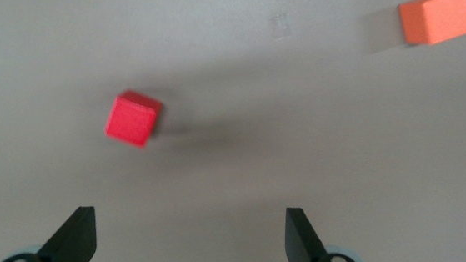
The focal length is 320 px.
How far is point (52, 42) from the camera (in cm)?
40.2
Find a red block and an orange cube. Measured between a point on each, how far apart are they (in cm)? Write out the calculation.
Red block: at (134, 114), depth ≈ 37.7 cm
Orange cube: at (438, 17), depth ≈ 35.3 cm
Difference in the image plane ≈ 35.7 cm
Depth difference = 37.7 - 35.3 = 2.4 cm
Total distance = √(difference in the image plane² + depth difference²) = √(35.7² + 2.4²) = 35.8 cm
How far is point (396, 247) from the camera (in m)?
0.46
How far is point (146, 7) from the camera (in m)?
0.39
